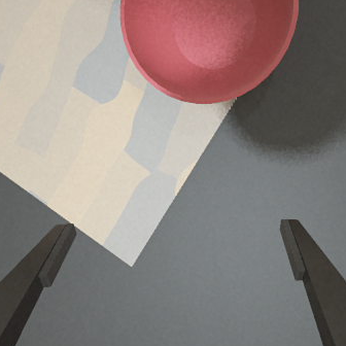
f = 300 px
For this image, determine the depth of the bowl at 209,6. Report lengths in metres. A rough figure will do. Approx. 0.21 m.
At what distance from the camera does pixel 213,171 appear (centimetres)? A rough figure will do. Approx. 24 cm.
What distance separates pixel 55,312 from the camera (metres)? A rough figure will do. Approx. 0.32 m.
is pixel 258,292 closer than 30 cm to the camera Yes.
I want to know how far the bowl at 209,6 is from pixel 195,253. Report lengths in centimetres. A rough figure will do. Approx. 19 cm.
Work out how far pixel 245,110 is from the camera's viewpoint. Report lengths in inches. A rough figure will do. Approx. 9 in.
